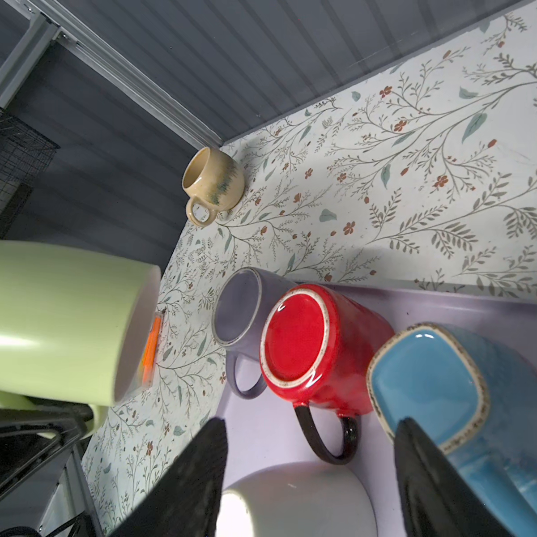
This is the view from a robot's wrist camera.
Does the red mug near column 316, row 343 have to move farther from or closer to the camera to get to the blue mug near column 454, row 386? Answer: closer
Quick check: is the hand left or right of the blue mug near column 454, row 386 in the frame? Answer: left
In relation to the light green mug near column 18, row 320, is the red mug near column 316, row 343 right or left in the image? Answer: right
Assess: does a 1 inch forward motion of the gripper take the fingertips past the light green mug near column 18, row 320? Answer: no
